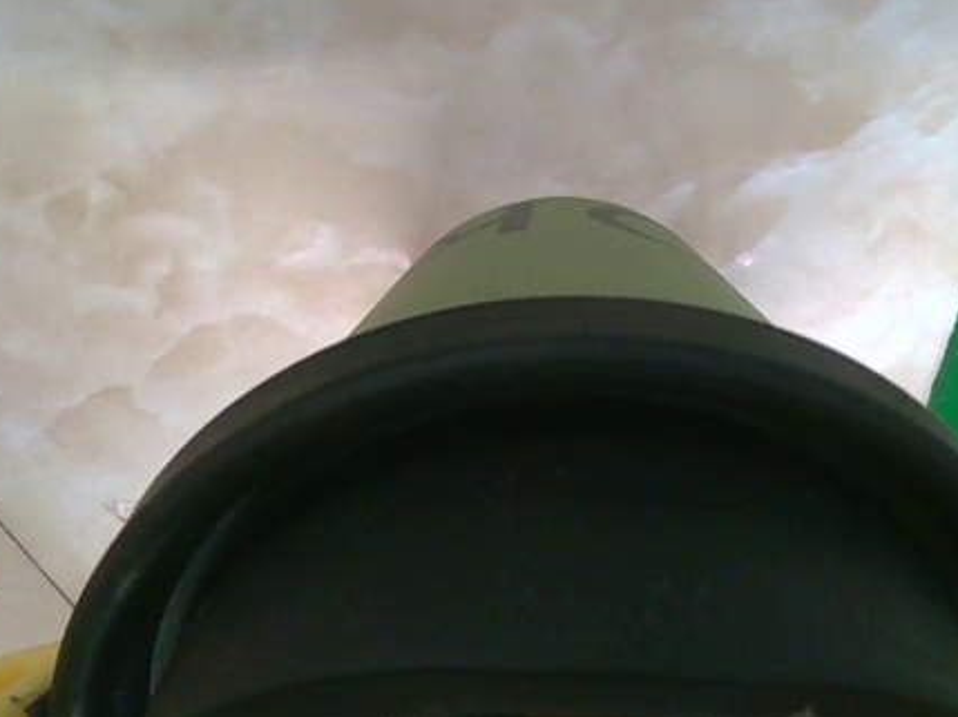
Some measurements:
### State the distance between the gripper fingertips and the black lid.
About 1.5 inches.

